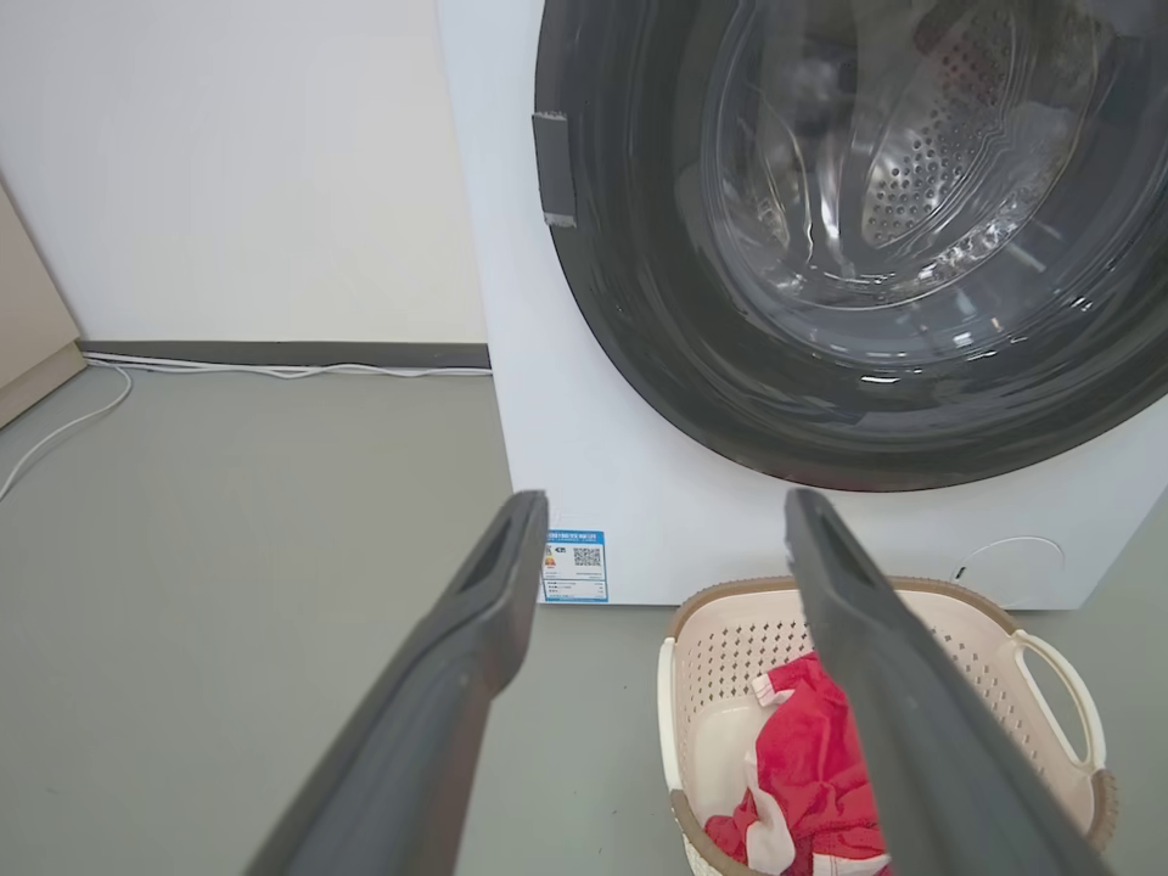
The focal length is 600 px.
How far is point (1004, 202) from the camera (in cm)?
43.9
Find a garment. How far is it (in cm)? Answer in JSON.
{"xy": [799, 831], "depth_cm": 42.0}
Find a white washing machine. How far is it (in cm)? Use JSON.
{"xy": [897, 235], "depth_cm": 45.6}
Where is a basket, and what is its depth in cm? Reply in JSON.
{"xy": [740, 628], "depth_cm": 53.6}
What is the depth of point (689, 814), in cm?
35.5
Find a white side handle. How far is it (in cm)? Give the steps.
Position in the image: (663, 658)
Opposite edges: (664, 643), (671, 790)
Apparent span = sqrt((671 - 664)**2 + (790 - 643)**2) = 147 px
Real span ~ 10.2 cm
Depth = focal length * real span / apparent span = 600 * 10.2 / 147 = 41.6 cm
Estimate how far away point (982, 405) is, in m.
0.472
